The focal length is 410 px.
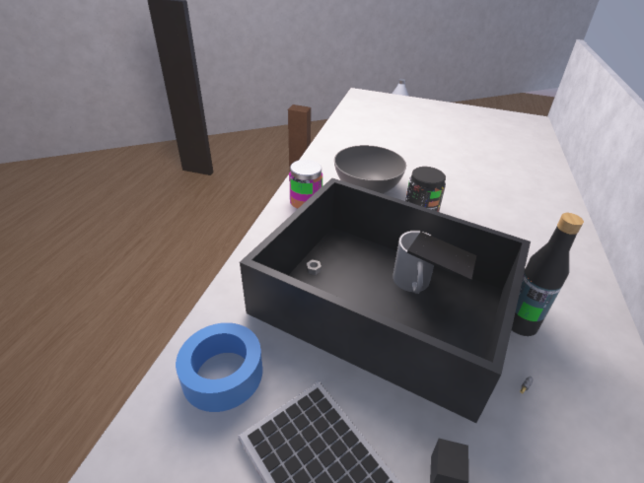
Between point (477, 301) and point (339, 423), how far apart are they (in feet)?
1.15

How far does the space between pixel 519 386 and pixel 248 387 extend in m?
0.41

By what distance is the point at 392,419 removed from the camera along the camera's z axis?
576 mm

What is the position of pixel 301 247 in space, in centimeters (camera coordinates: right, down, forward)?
(-3.9, 1.2, 79.6)

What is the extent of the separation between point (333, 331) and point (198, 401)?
0.675 feet

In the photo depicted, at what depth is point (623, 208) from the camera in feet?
2.68

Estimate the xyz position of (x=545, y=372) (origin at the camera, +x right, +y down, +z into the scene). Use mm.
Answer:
(356, 208, 634)

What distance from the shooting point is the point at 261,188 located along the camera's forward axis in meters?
2.73

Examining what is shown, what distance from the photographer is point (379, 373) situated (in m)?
0.62

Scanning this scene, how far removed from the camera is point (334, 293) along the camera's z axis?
753mm

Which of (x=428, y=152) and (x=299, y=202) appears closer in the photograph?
(x=299, y=202)

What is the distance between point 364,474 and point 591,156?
0.98 metres

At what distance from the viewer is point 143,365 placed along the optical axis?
1702 mm

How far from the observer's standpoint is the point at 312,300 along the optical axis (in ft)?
1.98

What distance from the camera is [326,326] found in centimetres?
62.1

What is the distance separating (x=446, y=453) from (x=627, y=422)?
30.4 cm

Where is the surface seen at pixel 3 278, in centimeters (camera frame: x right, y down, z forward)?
(-150.7, 17.3, 205.5)

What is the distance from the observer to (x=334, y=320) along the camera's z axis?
60.3 cm

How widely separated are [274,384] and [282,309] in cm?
11.2
